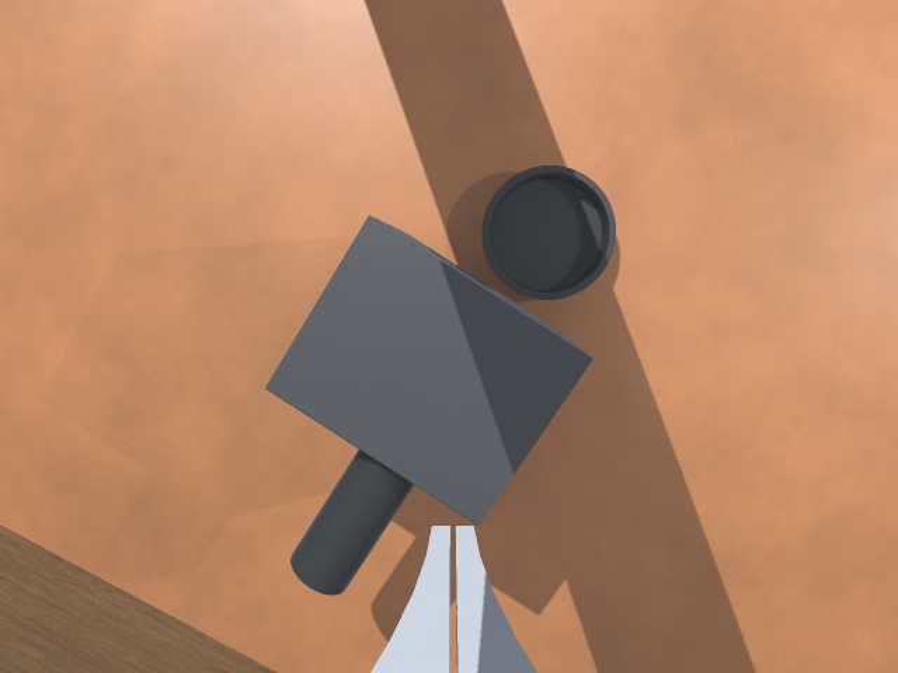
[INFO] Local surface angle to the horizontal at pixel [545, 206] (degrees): 0 degrees
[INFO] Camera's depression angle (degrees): 82 degrees
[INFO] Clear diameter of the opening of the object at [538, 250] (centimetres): 5.3 centimetres
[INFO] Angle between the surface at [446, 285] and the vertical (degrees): 90 degrees
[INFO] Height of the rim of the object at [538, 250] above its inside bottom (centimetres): 1.0 centimetres
